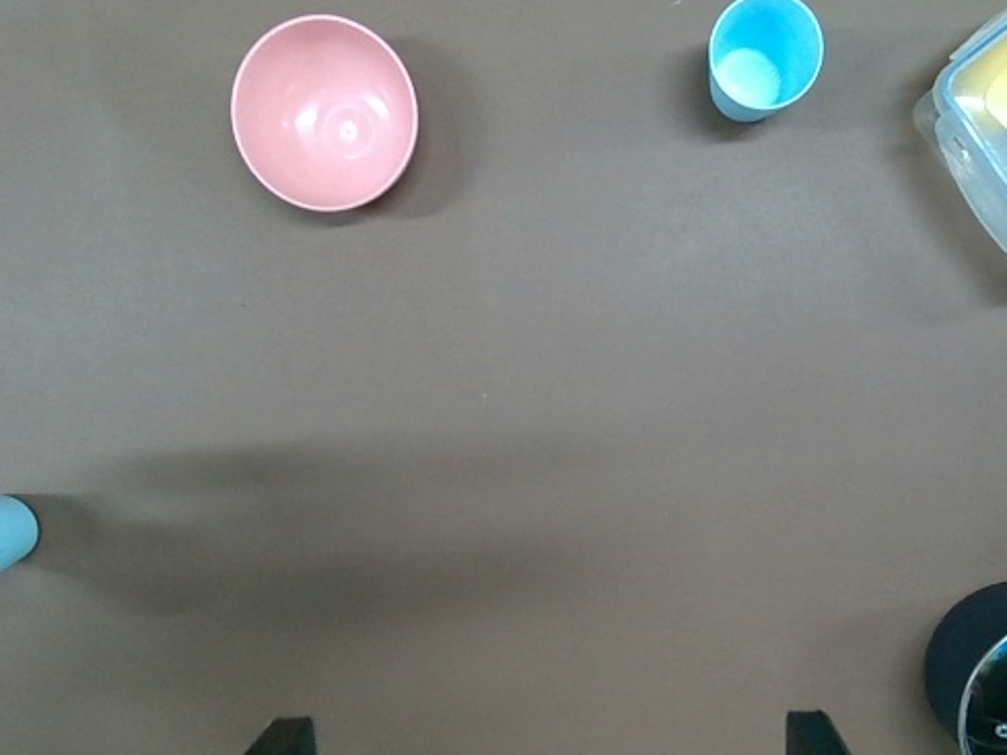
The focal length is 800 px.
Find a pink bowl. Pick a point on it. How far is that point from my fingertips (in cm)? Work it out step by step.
Where the fingertips would meet: at (555, 723), depth ≈ 16.4 cm
Pink bowl: at (326, 120), depth ≈ 60.2 cm
Ahead = object depth - fingertip depth = 60.2 - 16.4 = 43.8 cm
Right of the fingertips ≈ -20.3 cm
Down from the fingertips ≈ -29.8 cm
Total distance = √(ahead² + right² + down²) = √(43.8² + (-20.3)² + (-29.8)²) = 56.7 cm
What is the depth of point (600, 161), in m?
0.620
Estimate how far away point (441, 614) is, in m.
0.676
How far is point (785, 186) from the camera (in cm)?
62.0
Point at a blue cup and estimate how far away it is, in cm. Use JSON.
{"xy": [765, 44], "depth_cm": 58.6}
